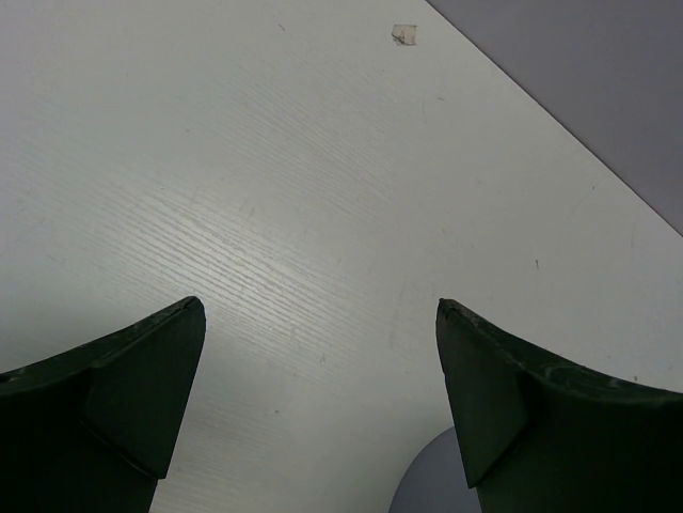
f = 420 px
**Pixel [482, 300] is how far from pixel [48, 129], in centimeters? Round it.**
approx 37 centimeters

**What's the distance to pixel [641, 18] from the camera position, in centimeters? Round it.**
35 centimeters, roughly.

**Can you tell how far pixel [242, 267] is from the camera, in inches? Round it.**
The camera is 12 inches from pixel [242, 267].

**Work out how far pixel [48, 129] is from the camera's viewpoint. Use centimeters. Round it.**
Approximately 26 centimeters.

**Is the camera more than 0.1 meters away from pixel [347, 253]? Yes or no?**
Yes

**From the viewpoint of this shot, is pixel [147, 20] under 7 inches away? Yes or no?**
No

